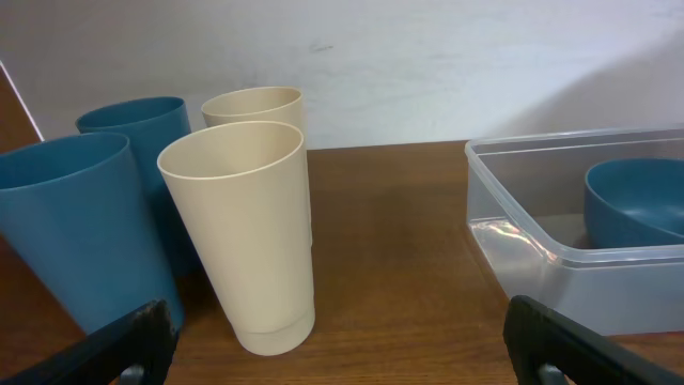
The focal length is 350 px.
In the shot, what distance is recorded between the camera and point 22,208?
0.634ft

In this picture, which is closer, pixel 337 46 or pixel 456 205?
pixel 456 205

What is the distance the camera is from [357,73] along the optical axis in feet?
1.87

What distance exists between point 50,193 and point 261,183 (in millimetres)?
122

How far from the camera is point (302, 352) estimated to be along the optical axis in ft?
0.91

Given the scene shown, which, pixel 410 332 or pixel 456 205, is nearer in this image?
pixel 410 332

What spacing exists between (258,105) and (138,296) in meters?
0.20

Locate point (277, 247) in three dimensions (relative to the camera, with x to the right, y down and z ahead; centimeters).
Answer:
(-4.2, 3.4, 21.9)

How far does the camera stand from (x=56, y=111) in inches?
23.83

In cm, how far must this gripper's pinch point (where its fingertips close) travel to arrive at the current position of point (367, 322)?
21.8

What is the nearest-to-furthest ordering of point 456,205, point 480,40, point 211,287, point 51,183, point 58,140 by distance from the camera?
1. point 51,183
2. point 58,140
3. point 211,287
4. point 456,205
5. point 480,40

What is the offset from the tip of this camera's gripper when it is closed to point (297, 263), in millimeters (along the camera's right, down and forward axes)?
(-31, 15, 146)

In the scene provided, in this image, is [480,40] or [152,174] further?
[480,40]

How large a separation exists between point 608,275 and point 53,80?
30.99 inches

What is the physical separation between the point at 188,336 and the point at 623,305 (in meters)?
0.34

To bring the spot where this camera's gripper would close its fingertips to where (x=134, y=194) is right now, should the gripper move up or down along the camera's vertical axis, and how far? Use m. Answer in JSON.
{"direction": "up", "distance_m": 0.034}

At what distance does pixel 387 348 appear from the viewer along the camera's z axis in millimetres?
276

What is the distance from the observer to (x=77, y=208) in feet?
0.68

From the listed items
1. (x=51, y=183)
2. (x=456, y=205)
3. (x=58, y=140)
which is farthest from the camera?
(x=456, y=205)

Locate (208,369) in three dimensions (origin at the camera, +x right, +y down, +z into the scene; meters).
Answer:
(-0.105, 0.137, 0.270)

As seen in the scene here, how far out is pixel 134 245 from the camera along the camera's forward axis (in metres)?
0.24

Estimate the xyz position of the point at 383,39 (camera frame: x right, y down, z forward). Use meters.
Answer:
(0.063, -0.243, 0.544)

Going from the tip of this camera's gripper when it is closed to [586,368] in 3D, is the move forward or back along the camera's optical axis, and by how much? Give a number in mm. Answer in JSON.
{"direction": "back", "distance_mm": 30}

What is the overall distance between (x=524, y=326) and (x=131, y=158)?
0.25 m

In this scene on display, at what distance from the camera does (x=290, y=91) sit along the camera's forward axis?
0.33 m

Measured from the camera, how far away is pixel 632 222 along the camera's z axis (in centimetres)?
27.4

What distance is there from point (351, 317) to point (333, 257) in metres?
0.08
